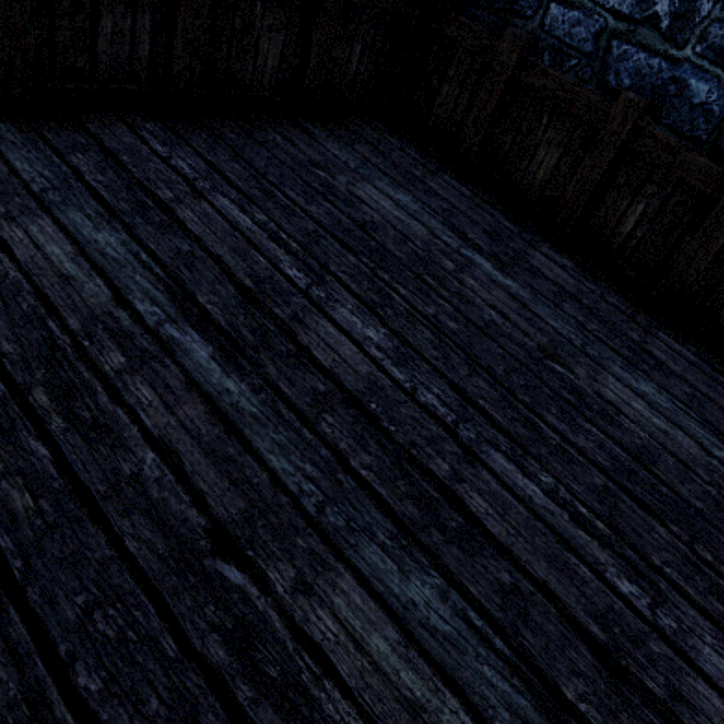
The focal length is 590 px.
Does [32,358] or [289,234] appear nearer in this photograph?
[32,358]

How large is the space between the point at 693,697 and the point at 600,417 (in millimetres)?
1282

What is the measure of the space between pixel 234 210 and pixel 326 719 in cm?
247

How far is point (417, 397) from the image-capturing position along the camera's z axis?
2555 millimetres

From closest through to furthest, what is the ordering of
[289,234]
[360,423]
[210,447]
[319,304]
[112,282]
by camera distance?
[210,447], [360,423], [112,282], [319,304], [289,234]

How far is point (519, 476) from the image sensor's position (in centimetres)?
237

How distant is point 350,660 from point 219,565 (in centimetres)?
46

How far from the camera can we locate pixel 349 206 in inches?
144

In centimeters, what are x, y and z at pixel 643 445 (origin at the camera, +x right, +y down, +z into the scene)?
(138, 41, 277)

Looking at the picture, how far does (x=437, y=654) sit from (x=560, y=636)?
449 millimetres

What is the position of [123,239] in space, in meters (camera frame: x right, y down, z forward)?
(-1.05, -0.54, 2.74)

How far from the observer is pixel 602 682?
1.81 m

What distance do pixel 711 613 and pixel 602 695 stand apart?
2.25ft

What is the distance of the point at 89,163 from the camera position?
3.12 m

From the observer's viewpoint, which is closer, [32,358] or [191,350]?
[32,358]

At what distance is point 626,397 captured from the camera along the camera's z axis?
304cm

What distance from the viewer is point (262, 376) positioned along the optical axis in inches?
93.1

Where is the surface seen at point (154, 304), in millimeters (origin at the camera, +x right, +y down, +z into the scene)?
(-827, -232, 2488)

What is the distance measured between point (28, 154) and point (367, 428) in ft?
7.12

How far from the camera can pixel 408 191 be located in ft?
13.5

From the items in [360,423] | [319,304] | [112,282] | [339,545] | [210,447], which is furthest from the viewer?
[319,304]

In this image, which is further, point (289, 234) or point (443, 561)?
point (289, 234)

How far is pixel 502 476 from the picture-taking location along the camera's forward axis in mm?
2349
